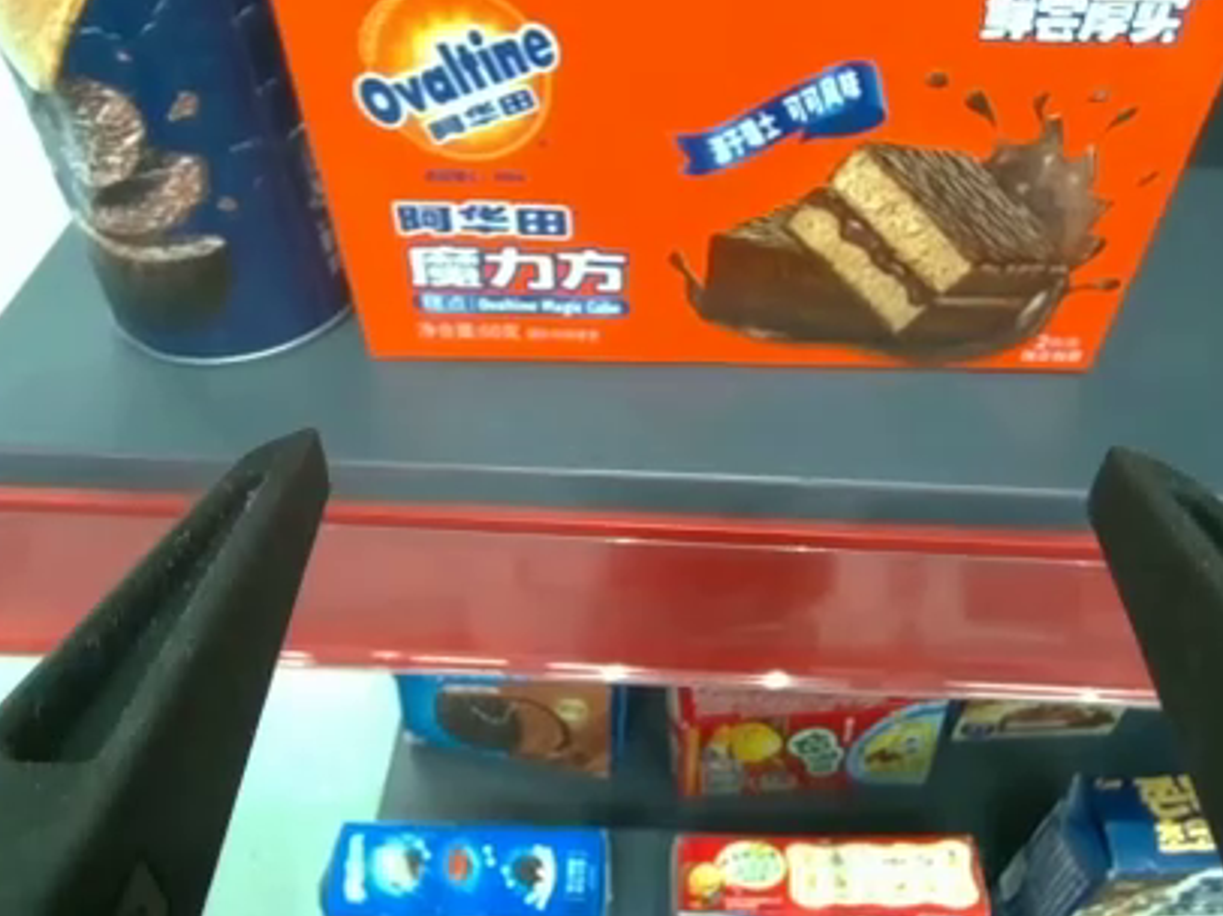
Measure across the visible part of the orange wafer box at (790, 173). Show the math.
Actual size ≈ 17.6 cm
Endpoints: (323, 173), (1179, 173)
Size in the image = 1179 - 323 = 856 px
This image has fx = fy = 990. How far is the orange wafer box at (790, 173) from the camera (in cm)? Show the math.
Depth = focal length · actual size / size in the image = 990 · 17.6 / 856 = 20.4 cm
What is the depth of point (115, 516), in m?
0.225
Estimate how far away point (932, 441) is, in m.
0.227
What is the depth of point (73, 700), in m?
0.085
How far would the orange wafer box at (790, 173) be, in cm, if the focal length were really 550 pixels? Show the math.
Depth = focal length · actual size / size in the image = 550 · 17.6 / 856 = 11.3 cm
